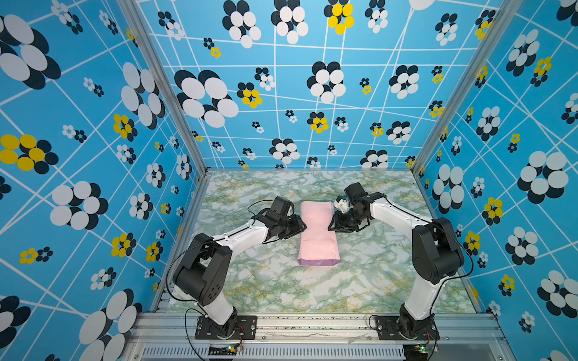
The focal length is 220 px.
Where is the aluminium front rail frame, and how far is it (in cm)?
(281, 337), 74.0 cm
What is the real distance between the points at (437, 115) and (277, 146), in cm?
76.4
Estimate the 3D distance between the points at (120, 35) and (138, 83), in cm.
13.9
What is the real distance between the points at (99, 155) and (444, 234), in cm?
90.8
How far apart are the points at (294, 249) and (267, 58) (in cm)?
76.3
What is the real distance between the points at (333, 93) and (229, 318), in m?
0.910
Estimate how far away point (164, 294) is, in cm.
84.9
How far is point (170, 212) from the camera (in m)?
0.969
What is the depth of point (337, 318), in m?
0.787
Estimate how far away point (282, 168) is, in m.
1.264
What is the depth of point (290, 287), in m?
0.838
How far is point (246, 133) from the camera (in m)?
1.098
